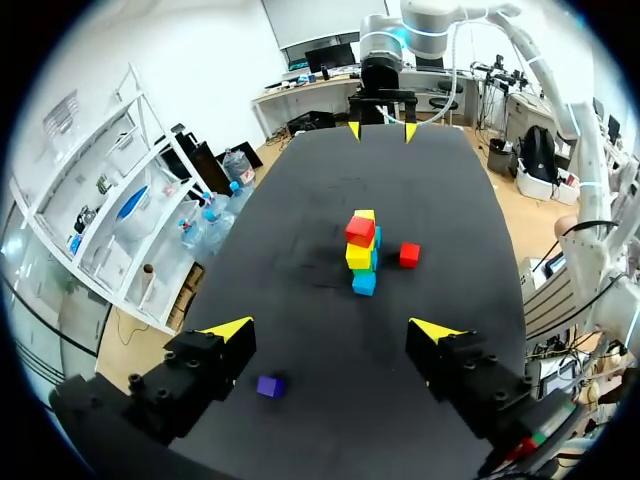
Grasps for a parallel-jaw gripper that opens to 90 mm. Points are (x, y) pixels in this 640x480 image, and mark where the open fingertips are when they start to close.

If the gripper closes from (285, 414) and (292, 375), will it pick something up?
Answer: No

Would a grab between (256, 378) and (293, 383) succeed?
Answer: Yes

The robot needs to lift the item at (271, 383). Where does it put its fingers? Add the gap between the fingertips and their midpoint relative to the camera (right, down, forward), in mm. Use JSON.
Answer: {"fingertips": [[269, 373], [277, 401]], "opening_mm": 49, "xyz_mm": [-89, 226, 269]}

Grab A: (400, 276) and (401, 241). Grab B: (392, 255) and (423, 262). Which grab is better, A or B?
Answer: A

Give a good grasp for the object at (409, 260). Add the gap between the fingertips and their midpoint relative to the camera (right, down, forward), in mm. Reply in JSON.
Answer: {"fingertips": [[408, 277], [412, 242]], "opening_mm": 73, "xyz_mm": [142, 26, 351]}

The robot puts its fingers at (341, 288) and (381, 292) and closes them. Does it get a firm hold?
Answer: No

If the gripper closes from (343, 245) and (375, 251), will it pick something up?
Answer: Yes

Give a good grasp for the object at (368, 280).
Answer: [[337, 244], [385, 245]]

